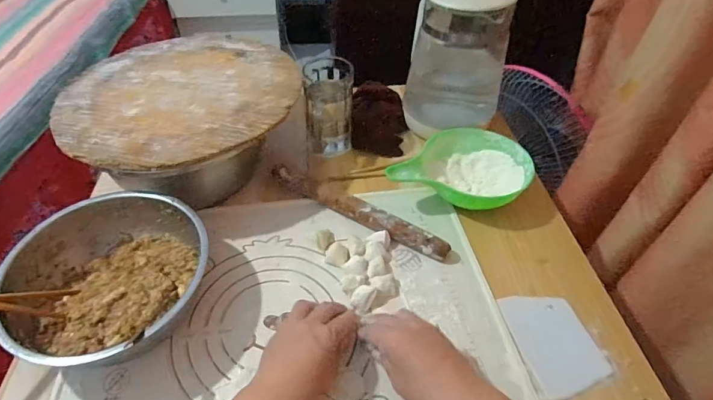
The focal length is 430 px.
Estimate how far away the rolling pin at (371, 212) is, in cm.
60.1
